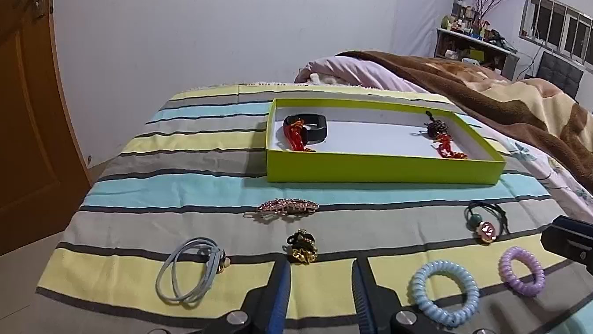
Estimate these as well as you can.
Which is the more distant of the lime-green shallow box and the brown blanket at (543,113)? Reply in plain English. The brown blanket is more distant.
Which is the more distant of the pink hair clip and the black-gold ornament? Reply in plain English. The pink hair clip is more distant.
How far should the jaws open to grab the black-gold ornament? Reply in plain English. 22 mm or so.
